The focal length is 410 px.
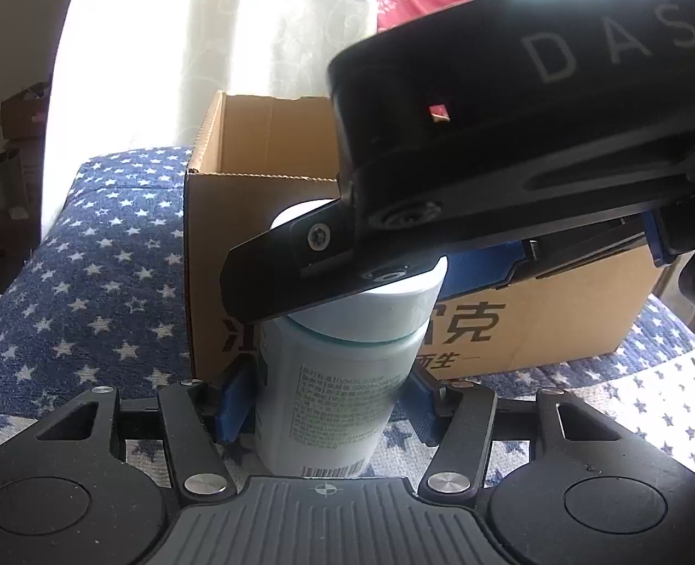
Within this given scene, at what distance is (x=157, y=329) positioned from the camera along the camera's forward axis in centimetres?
21.0

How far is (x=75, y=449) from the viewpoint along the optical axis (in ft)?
0.20

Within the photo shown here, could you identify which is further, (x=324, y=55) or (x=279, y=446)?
(x=324, y=55)

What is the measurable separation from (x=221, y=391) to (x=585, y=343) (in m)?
0.24

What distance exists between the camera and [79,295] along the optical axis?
0.22 m

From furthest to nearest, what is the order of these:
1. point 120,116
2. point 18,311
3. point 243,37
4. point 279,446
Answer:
point 243,37
point 120,116
point 18,311
point 279,446

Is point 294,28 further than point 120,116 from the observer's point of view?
Yes

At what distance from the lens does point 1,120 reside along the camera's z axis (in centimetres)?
86.1

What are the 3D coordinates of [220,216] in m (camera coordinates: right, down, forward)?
(-0.043, -0.023, 0.136)

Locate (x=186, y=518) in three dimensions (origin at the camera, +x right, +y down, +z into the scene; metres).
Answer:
(-0.024, 0.037, 0.052)

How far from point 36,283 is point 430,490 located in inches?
10.98

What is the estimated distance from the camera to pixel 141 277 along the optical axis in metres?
0.25

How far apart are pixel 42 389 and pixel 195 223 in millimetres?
120

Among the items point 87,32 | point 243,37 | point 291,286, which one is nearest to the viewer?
point 291,286

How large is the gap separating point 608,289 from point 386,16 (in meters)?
1.52

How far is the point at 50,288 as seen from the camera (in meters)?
0.22

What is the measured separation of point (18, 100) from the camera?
811 millimetres

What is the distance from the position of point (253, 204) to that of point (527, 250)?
0.301 ft

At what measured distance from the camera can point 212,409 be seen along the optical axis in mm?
97

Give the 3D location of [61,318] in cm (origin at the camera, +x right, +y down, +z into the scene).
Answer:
(-16.6, 2.2, 19.7)

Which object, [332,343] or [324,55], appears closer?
[332,343]

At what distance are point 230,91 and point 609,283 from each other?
897mm

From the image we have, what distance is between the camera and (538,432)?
80mm
